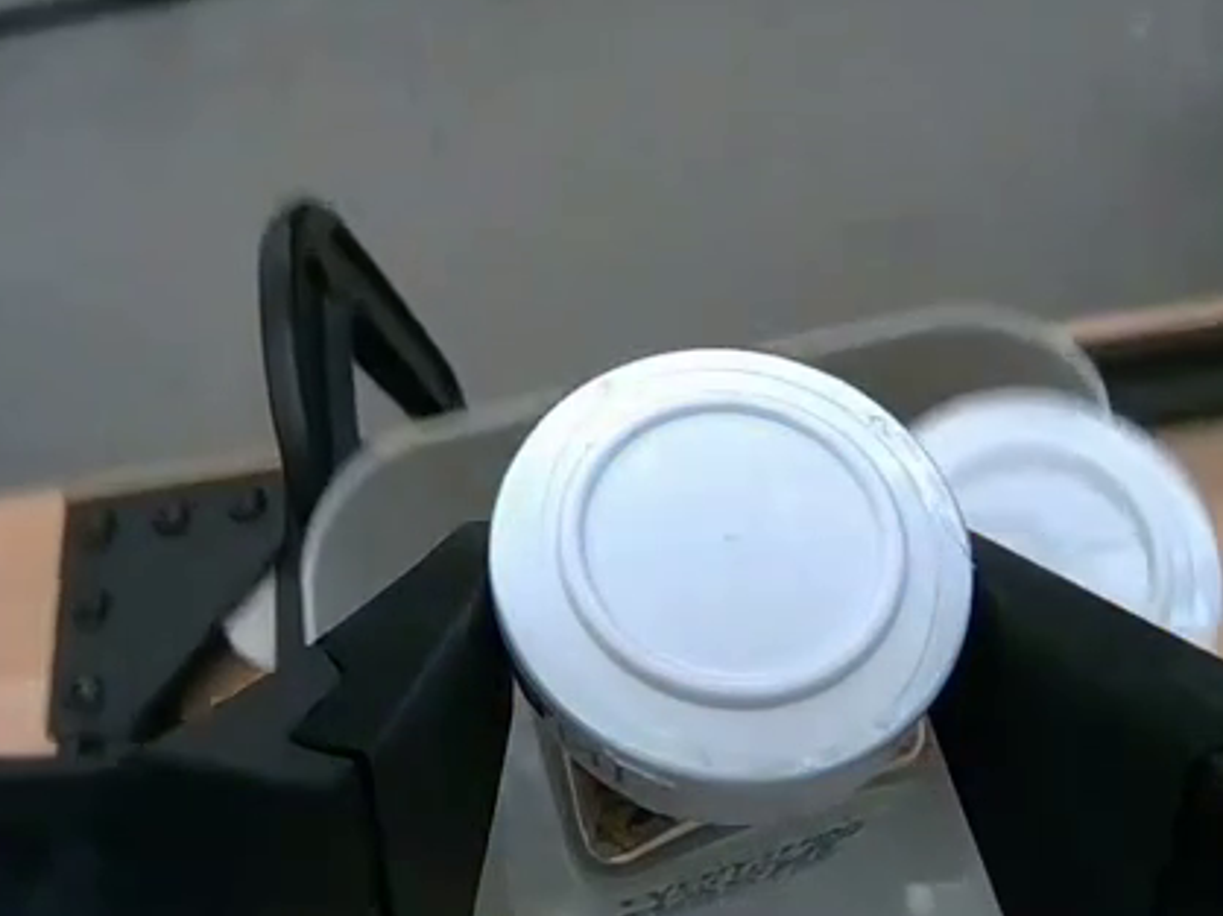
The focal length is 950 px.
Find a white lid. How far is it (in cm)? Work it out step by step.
Pixel: (735, 563)
Edge pixels: (525, 442), (921, 713)
Size in the image = sqrt((921 - 525)^2 + (713 - 442)^2) = 480 px
True size: about 4.4 cm
Depth = focal length * true size / size in the image = 950 * 4.4 / 480 = 8.7 cm
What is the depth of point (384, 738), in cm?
6.5
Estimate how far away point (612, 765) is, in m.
0.082
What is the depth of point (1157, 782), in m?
0.061
